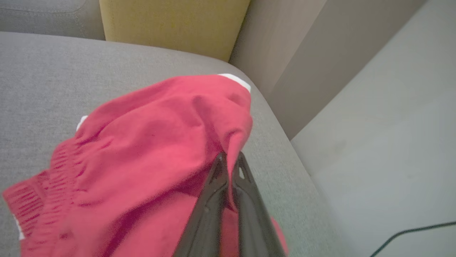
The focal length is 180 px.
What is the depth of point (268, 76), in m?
0.374
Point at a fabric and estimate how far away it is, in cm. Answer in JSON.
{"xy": [65, 73], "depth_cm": 19.6}
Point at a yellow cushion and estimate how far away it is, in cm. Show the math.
Position in the image: (193, 26)
Edges: (104, 30), (238, 30)
Apparent span = 238 - 104 = 134 px
Physical span ≈ 29.8 cm
Distance from the camera = focal length * physical span / apparent span = 180 * 29.8 / 134 = 40.0 cm
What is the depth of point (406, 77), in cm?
30.2
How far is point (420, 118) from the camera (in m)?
0.290
